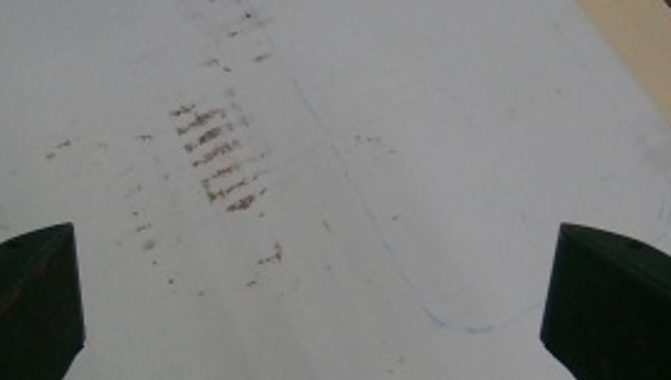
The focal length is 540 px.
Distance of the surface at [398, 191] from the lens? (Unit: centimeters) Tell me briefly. Around 31.4 centimetres.
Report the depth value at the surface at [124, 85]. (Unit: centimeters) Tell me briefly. Depth: 30.4 centimetres.
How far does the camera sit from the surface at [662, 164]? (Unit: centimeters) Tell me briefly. Approximately 35.8 centimetres.
